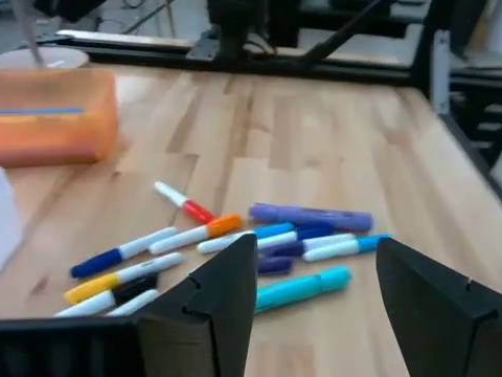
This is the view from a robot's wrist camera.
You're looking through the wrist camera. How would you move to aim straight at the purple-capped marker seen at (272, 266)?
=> Adjust 2.6 cm left and 10.1 cm down.
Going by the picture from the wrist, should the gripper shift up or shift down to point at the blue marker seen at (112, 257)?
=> Down, in the camera frame.
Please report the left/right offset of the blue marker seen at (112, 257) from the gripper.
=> Probably 15.7 cm left.
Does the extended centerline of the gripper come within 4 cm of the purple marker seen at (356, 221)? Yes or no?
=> No
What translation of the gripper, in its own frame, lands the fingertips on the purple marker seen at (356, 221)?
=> Shift 5.3 cm right, 8.4 cm down and 20.3 cm forward.
